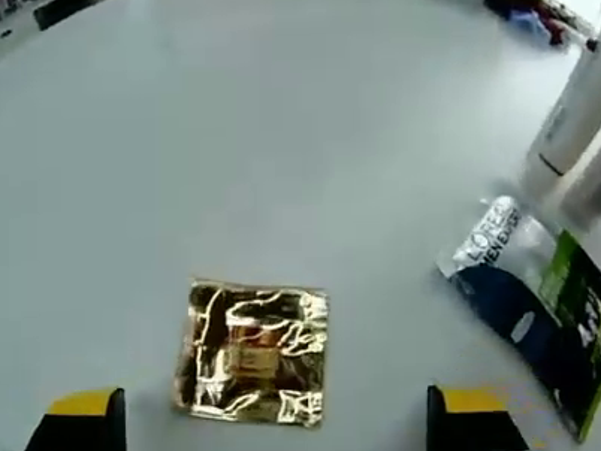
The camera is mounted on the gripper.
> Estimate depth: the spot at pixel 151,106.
0.230 m.
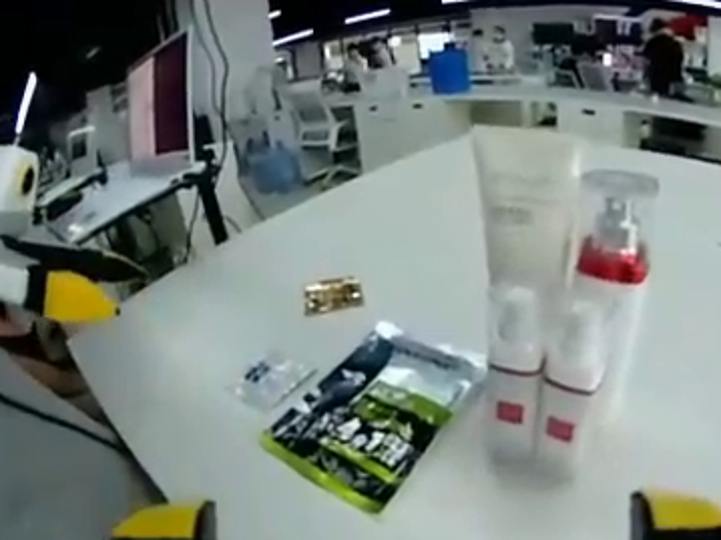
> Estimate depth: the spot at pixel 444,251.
0.512 m.
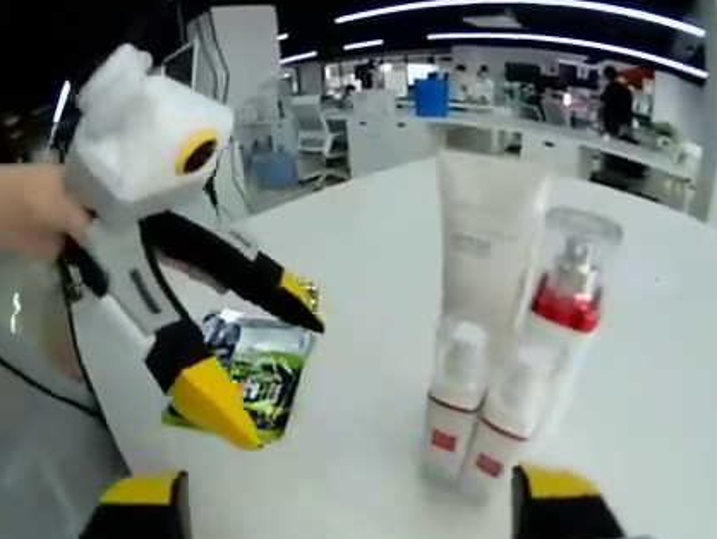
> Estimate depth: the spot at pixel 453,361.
0.155 m.
